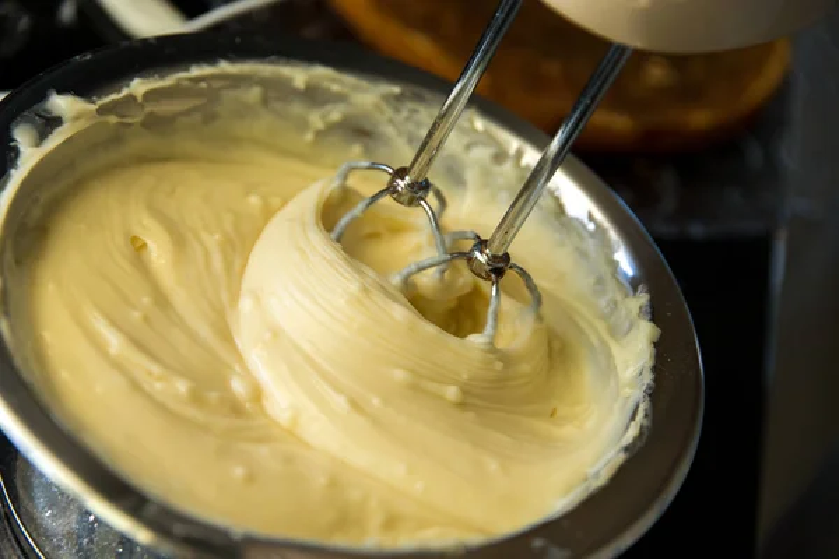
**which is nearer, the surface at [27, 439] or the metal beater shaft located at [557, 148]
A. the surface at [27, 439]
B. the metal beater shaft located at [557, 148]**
A. the surface at [27, 439]

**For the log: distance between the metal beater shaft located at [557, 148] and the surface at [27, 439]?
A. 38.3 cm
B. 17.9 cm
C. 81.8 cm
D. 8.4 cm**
B. 17.9 cm

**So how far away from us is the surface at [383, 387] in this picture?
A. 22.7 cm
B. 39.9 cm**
B. 39.9 cm

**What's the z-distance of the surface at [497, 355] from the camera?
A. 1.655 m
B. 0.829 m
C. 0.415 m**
C. 0.415 m

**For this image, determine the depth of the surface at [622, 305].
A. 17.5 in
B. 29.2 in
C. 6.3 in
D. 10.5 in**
A. 17.5 in

